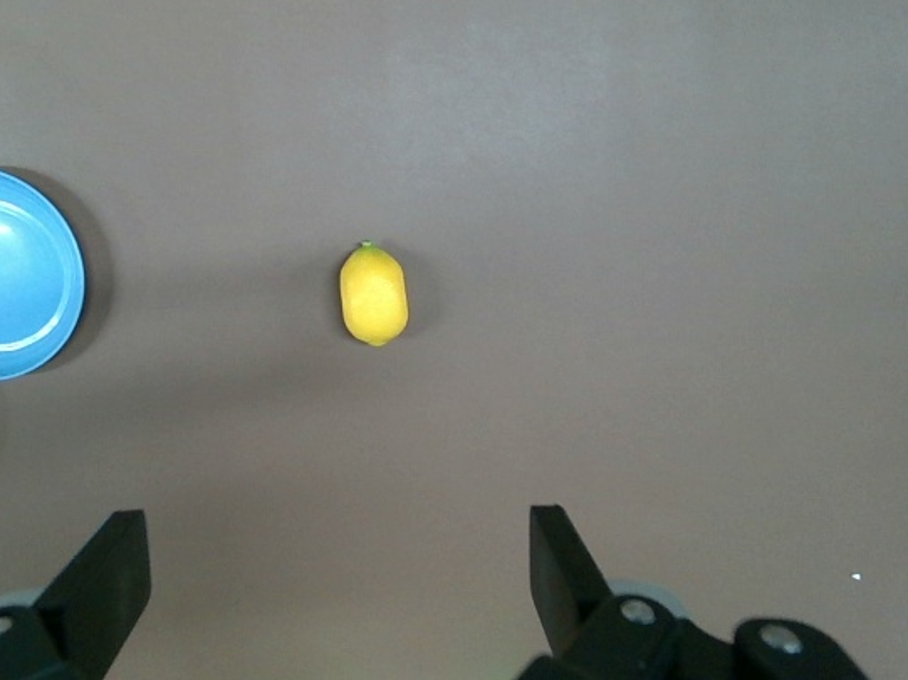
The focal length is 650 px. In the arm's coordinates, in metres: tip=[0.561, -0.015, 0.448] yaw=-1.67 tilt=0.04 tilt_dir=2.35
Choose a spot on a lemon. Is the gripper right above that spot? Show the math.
Lemon: at (370, 281)
Going straight down, the gripper lands at: (377, 284)
Offset right in the picture: about -0.006 m
Offset up in the picture: about 0.002 m
Picture right, in the arm's axes = (cos(yaw), sin(yaw)) = (cos(-1.67), sin(-1.67)) = (-0.099, -0.995)
Picture up, in the arm's axes = (-sin(yaw), cos(yaw)) = (0.995, -0.099)
Move = offset right * picture right + offset up * picture up = -0.006 * (-0.099, -0.995) + 0.002 * (0.995, -0.099) = (0.003, 0.006) m
New position = tip + move = (0.561, -0.015) + (0.003, 0.006) = (0.564, -0.009) m
Length of the move = sqrt(0.003^2 + 0.006^2) = 0.007 m
Lined up (within 0.02 m)? 0.007 < 0.02, so yes
